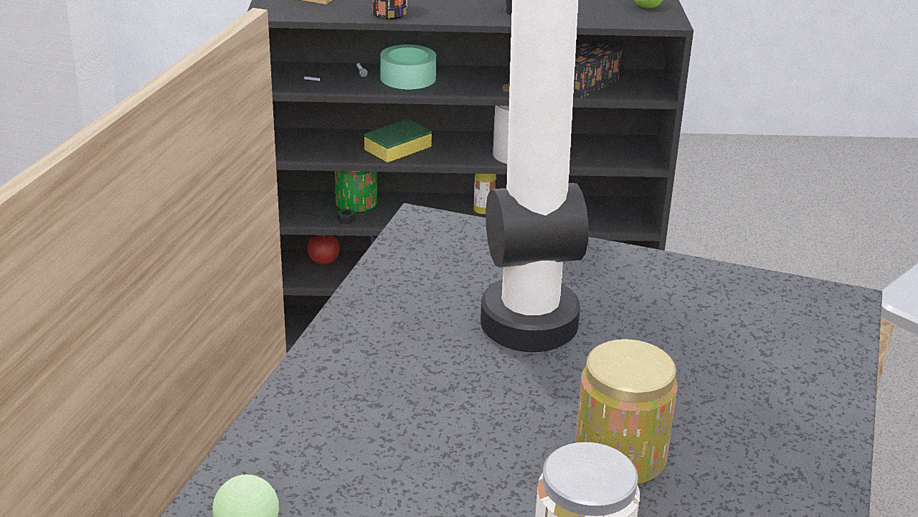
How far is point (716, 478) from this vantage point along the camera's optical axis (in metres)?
1.164

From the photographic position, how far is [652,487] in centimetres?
115.0

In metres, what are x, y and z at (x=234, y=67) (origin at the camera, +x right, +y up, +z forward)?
(-0.271, 0.231, 1.490)

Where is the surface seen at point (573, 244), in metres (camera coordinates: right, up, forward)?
(0.119, 0.015, 1.281)

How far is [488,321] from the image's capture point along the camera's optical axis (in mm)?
1339

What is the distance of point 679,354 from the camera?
1.335 m

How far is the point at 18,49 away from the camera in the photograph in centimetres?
262.3

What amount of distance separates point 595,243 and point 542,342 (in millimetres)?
252

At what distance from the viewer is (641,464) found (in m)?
1.134

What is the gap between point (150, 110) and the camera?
132.2 centimetres

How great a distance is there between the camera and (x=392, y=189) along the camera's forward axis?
2597 millimetres

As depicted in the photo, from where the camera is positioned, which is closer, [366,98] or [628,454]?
[628,454]

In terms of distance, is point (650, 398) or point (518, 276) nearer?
point (650, 398)

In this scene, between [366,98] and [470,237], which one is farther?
[366,98]

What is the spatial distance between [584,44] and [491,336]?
1.189 metres

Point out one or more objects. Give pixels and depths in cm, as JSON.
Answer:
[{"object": "jar", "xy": [629, 403], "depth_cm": 110.1}]

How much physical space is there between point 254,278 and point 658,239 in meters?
1.060

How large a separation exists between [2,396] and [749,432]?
2.366 feet
